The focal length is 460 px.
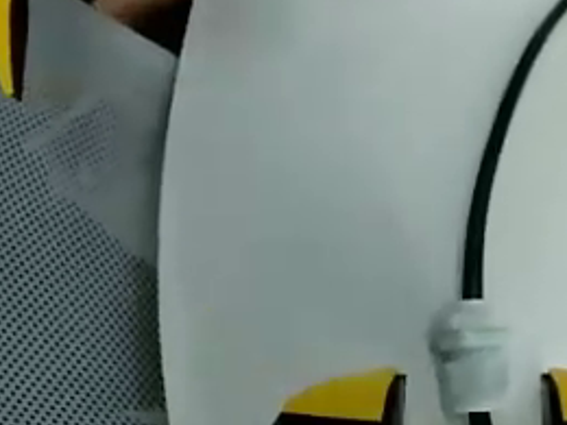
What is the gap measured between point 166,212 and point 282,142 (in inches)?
2.66

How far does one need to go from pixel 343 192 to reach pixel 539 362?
9.6 cm

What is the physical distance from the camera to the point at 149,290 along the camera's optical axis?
0.750 ft

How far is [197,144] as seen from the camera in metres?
0.235

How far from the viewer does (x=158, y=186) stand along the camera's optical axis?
25.6 centimetres

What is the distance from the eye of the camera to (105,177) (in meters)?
0.241

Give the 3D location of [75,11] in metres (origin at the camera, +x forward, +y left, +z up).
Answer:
(0.246, 0.139, 0.111)

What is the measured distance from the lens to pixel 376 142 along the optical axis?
0.598 feet

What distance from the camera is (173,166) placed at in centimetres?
23.6

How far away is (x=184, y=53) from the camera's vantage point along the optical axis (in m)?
0.285

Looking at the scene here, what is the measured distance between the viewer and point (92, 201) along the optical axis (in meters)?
0.233

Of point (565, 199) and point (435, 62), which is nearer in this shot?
point (565, 199)

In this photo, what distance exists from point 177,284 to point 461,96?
0.146 m

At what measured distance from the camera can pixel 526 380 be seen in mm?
119

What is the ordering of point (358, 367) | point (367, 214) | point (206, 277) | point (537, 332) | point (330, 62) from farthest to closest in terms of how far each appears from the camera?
point (330, 62) > point (206, 277) > point (367, 214) > point (358, 367) > point (537, 332)

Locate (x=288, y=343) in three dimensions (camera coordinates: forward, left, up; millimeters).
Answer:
(164, 0, -47)

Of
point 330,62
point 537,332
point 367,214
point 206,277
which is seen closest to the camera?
point 537,332

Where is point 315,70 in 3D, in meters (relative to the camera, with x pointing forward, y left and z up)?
(0.219, -0.014, 0.069)

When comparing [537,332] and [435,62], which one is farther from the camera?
[435,62]

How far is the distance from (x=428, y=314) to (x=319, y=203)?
0.063m

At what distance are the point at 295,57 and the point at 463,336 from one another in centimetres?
16.4

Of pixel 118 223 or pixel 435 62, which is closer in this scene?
pixel 435 62

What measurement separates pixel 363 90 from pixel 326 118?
2.1cm
